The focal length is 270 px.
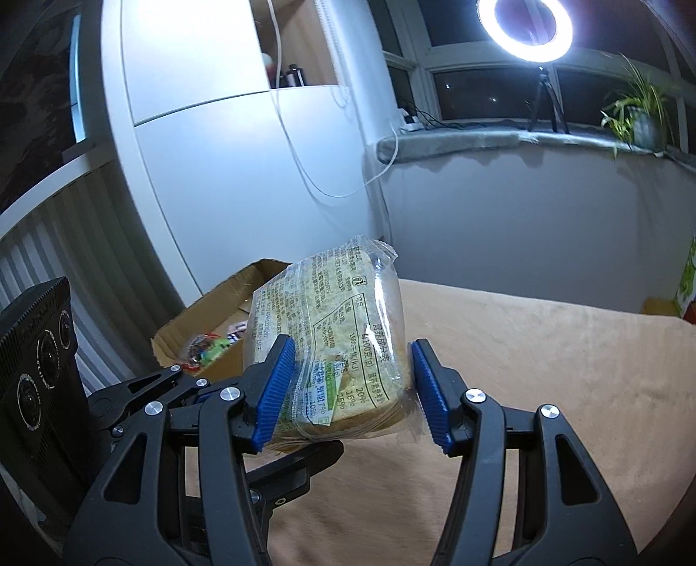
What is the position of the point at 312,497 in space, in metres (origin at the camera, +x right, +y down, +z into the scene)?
(-0.034, 0.204, 0.182)

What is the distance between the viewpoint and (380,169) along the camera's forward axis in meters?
0.771

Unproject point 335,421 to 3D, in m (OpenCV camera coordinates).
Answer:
(-0.005, 0.056, 0.092)

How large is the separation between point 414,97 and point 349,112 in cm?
72.1

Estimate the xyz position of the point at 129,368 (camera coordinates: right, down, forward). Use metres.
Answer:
(-0.462, 0.197, 0.397)

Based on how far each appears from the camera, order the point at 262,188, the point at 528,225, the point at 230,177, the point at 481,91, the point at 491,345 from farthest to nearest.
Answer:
the point at 481,91 → the point at 528,225 → the point at 262,188 → the point at 230,177 → the point at 491,345

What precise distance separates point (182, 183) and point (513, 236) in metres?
0.792

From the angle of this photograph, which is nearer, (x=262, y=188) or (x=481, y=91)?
(x=262, y=188)

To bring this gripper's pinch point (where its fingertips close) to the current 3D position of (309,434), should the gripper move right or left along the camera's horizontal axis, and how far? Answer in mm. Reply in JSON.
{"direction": "left", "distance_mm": 18}

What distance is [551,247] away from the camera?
0.589 meters

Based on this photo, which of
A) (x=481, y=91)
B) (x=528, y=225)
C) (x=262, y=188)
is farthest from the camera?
(x=481, y=91)

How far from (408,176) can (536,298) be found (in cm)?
54.8

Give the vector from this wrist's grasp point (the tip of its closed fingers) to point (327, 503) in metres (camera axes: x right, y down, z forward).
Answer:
(-0.020, 0.167, 0.046)

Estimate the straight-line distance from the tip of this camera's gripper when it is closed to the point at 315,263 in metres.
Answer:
0.055

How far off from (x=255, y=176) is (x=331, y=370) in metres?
0.483

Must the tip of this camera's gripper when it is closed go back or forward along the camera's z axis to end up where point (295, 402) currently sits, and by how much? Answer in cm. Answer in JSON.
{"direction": "back", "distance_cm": 2.5}

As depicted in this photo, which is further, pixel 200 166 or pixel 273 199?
pixel 273 199

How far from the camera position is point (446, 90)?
110.9 centimetres

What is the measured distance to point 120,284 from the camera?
387mm

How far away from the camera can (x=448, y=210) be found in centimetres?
73.1

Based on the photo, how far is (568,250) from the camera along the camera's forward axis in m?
0.559

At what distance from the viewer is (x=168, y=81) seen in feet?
0.935

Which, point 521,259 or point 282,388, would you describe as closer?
point 282,388

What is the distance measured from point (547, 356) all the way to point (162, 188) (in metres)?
0.586

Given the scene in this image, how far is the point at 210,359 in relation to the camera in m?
0.334

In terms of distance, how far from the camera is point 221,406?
6.8cm

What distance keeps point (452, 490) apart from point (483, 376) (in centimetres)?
13.2
